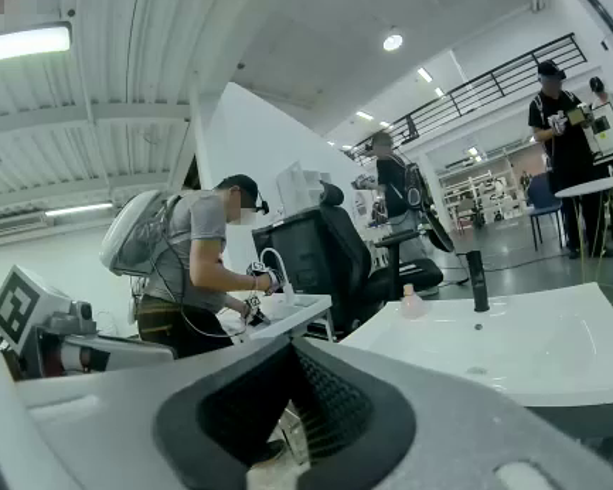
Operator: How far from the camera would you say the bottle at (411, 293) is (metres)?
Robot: 0.656 metres
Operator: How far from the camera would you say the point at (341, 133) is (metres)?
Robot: 6.988 metres
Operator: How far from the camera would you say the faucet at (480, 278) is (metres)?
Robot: 0.504 metres
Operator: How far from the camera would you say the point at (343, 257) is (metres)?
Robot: 1.571 metres
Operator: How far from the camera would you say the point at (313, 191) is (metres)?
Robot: 2.763 metres
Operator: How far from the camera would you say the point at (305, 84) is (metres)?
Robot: 5.185 metres
